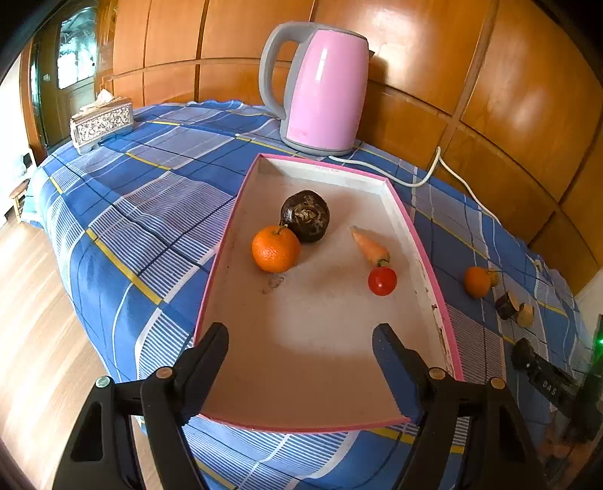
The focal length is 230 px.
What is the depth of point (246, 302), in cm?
17.4
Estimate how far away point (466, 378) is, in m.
0.16
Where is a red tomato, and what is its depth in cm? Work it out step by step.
Pixel: (381, 278)
Edges: (382, 266), (382, 295)
Size in the image = 295 - 266 = 29 px
Actual size ≈ 2.5 cm
Depth = focal length * actual size / size in the image = 230 * 2.5 / 29 = 19.8 cm
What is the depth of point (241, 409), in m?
0.12
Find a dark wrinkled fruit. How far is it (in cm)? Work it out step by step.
Pixel: (304, 211)
Edges: (287, 199), (325, 231)
Size in the image = sqrt((325 - 287)^2 + (231 - 199)^2) = 50 px
Actual size ≈ 4.7 cm
Depth = focal length * actual size / size in the image = 230 * 4.7 / 50 = 21.6 cm
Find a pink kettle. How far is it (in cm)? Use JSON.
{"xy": [325, 89], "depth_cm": 29.1}
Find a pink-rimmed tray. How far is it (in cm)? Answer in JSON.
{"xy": [300, 368], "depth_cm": 14.9}
